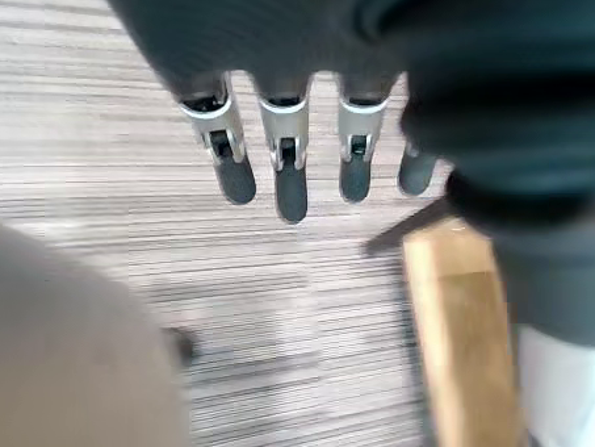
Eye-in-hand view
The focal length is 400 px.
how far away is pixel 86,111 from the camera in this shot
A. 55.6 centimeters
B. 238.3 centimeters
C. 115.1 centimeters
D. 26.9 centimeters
A.

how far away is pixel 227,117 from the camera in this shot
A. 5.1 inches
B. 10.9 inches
A.

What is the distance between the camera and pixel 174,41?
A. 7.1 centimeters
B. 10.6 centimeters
A.

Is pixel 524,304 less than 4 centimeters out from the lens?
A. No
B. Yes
A.

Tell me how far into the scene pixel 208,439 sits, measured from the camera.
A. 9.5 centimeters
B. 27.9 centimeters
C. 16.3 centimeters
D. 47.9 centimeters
D.

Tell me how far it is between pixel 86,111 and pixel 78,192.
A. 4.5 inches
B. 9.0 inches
A.

